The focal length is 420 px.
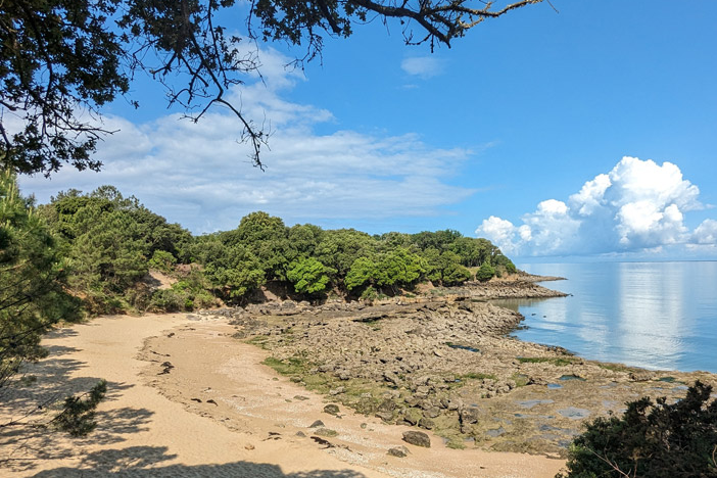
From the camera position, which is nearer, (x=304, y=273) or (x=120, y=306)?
(x=120, y=306)

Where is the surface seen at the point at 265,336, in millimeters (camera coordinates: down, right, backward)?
(7035, -6583, -31529)

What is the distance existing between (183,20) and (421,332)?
32.1m

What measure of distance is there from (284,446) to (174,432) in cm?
306

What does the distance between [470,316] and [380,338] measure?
15342mm

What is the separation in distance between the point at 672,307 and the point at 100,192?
79.5m

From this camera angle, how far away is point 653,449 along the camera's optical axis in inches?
216

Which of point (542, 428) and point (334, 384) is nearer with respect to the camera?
point (542, 428)

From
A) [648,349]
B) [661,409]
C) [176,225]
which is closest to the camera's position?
[661,409]

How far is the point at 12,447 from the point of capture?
987 cm

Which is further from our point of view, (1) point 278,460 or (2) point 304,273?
(2) point 304,273

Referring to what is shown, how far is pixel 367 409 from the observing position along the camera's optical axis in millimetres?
16822

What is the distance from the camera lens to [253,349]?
27.5 m

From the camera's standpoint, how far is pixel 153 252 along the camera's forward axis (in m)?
47.1

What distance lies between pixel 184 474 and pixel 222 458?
56.8 inches

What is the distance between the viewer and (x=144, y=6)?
4117mm

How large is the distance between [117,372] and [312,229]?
39005 millimetres

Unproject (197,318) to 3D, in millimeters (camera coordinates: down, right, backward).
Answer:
(6735, -13543, -37729)

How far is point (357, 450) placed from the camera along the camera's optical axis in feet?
40.4

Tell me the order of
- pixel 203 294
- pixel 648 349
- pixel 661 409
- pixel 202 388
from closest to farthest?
pixel 661 409 → pixel 202 388 → pixel 648 349 → pixel 203 294

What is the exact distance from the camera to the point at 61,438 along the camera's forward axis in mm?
10841

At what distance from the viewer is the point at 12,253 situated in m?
5.92

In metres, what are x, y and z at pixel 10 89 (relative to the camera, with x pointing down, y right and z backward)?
(-1.33, -3.04, -3.95)
